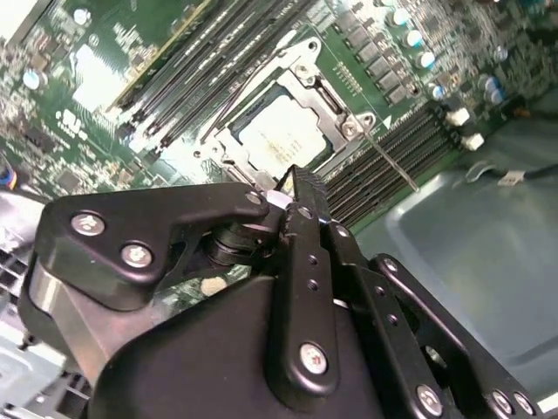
[INFO] real distance the cpu @ <281, 133> to the surface at <228, 293>: 5.7 inches
[INFO] estimated 3D distance, the surface at <105, 260> to the surface at <335, 169>: 7.1 inches
[INFO] distant one of the surface at <228, 293>, the surface at <163, 78>: the surface at <163, 78>
